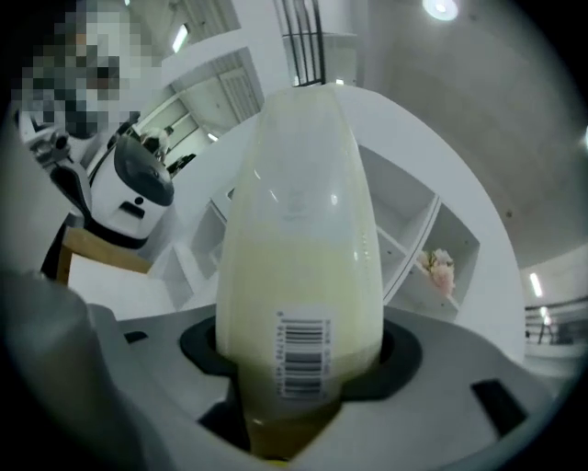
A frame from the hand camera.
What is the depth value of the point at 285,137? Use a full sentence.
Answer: The point at 285,137 lies at roughly 91mm from the camera.
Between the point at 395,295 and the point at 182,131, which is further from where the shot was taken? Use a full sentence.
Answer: Between the point at 182,131 and the point at 395,295, the object deeper in the scene is the point at 182,131.
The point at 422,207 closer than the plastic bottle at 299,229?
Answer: no
